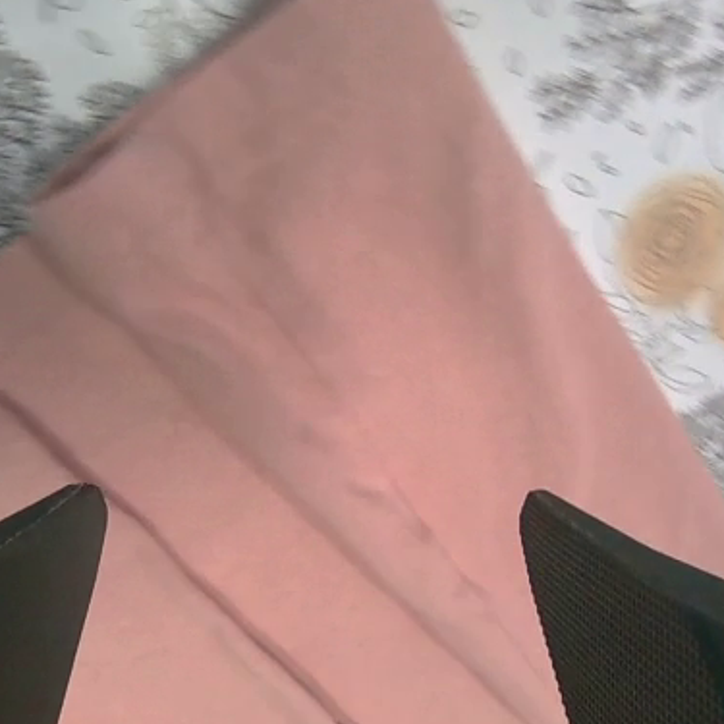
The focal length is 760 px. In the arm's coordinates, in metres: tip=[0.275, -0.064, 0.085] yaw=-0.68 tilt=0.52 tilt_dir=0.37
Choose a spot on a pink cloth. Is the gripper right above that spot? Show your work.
Pink cloth: pixel (300, 317)
Where the gripper would land: (239, 373)
Gap right in the image ≈ 0.017 m
Gap up in the image ≈ 0.015 m
Image right, in the arm's axes = (cos(yaw), sin(yaw)) = (cos(-0.68), sin(-0.68)) = (0.778, -0.629)
Image up, in the arm's axes = (-sin(yaw), cos(yaw)) = (0.629, 0.778)
Move = gap right × image right + gap up × image up = 0.017 × (0.778, -0.629) + 0.015 × (0.629, 0.778) = (0.023, 0.001) m
Target = tip + move = (0.275, -0.064) + (0.023, 0.001) = (0.298, -0.063) m
Distance to move = √(0.023² + 0.001²) = 0.023 m
Lined up (within 0.02 m)? 0.023 ≥ 0.02, so no
